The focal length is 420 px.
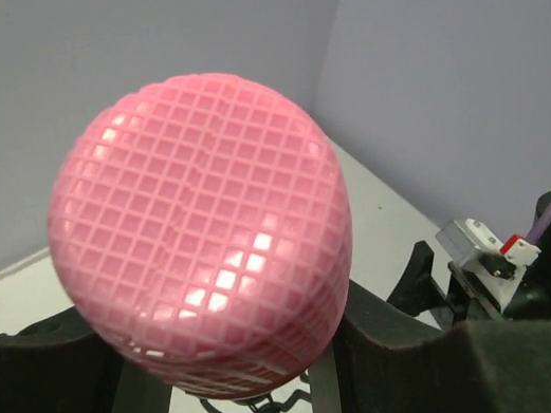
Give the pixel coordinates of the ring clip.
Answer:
(264,412)

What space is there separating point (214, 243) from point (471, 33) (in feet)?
2.487

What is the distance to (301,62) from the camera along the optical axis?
2.923ft

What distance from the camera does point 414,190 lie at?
92.9cm

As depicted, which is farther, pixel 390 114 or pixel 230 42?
pixel 390 114

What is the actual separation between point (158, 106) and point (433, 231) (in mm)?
869

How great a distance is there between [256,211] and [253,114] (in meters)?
0.018

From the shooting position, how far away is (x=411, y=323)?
79 millimetres

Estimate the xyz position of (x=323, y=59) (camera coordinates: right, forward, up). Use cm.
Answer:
(10.8, 93.9, 33.5)

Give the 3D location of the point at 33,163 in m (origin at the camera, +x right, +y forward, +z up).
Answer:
(-0.362, 0.601, 0.065)

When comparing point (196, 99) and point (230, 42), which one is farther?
point (230, 42)

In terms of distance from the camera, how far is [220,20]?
66.5cm

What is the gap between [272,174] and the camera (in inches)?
2.62

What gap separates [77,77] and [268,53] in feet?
1.223

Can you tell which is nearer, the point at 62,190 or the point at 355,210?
the point at 62,190

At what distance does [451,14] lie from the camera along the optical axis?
2.259 ft

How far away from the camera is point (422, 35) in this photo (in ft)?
2.439

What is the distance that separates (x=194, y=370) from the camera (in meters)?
0.063
